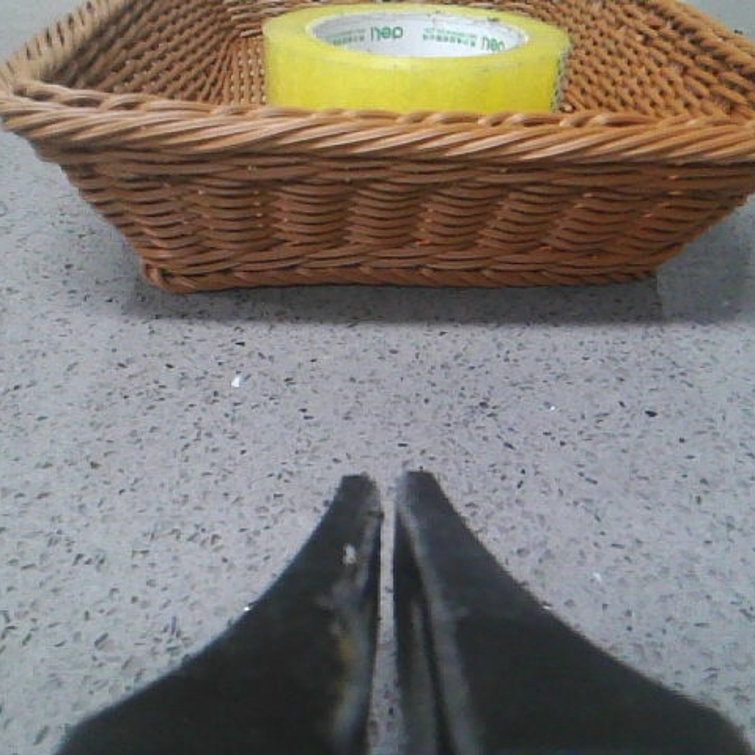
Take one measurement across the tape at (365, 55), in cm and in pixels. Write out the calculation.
Physical span ≈ 10.2 cm
Opposite edges: (264, 54), (564, 60)
Span in the image = √((564 - 264)² + (60 - 54)²) = 300 px
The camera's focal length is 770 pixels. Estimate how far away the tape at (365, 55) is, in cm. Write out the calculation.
Depth = focal length · physical span / span in the image = 770 · 10.2 / 300 = 26.2 cm
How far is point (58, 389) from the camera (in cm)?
21.1
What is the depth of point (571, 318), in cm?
24.9
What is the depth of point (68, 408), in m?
0.20
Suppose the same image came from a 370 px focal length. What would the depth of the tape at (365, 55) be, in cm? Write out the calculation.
Depth = focal length · physical span / span in the image = 370 · 10.2 / 300 = 12.6 cm
